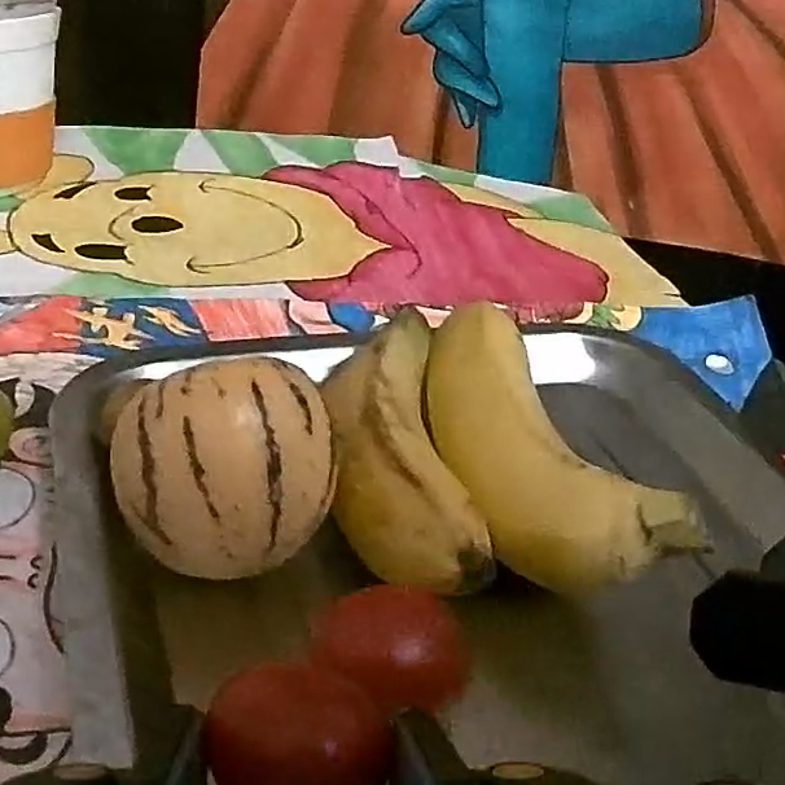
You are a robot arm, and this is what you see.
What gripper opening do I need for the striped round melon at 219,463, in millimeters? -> 48 mm
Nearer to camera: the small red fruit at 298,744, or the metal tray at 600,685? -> the small red fruit
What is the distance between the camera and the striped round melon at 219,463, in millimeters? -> 196 mm
